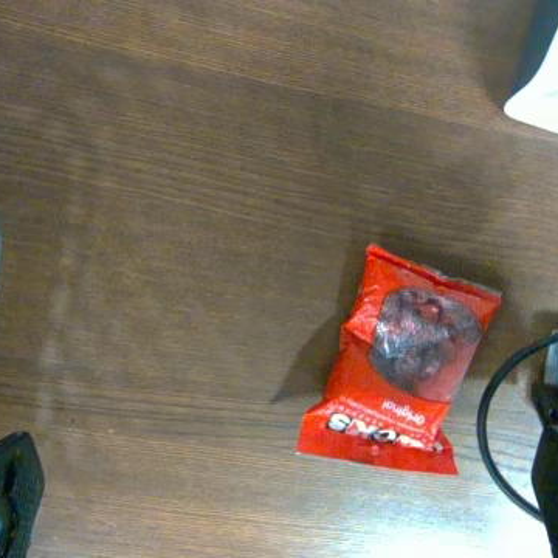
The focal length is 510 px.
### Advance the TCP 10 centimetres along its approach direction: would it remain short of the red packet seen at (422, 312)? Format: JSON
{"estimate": true}

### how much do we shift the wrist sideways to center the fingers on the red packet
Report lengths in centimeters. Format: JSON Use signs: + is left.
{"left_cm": -9.5}

